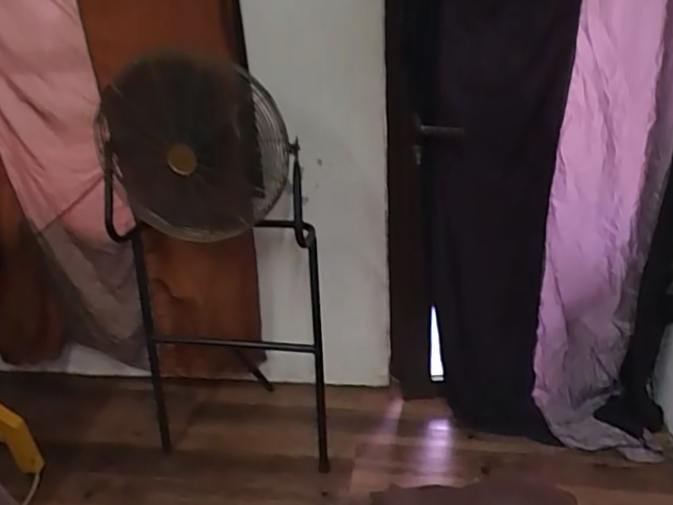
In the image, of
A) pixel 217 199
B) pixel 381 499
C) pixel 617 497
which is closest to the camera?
pixel 381 499

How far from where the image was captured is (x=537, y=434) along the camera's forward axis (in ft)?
6.531

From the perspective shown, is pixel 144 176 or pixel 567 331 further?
pixel 567 331

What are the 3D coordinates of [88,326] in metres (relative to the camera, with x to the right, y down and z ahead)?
(-0.800, 0.239, 1.916)

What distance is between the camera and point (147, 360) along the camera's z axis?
1999mm

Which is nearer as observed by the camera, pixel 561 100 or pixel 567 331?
pixel 561 100

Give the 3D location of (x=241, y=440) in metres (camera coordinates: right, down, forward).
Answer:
(-0.323, 0.640, 2.018)

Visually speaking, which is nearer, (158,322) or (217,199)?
(217,199)

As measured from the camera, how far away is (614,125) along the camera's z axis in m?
1.727

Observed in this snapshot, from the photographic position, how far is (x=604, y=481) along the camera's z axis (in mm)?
1820

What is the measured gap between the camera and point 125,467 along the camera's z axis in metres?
1.935

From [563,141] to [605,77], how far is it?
23.7 cm

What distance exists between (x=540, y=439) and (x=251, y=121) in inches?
55.25

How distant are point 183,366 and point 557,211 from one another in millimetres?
1280

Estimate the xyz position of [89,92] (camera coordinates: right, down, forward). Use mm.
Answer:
(-600, -389, 1441)

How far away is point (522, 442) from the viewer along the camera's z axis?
1.953 meters

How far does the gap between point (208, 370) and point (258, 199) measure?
626 mm

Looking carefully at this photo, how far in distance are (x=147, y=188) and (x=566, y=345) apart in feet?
4.581

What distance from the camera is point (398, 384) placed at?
2149mm

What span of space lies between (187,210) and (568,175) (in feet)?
3.697

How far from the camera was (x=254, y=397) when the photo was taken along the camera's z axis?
2.145 meters

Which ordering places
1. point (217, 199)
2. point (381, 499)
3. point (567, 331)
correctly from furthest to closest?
point (567, 331) > point (217, 199) > point (381, 499)

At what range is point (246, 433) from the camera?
203.5 cm
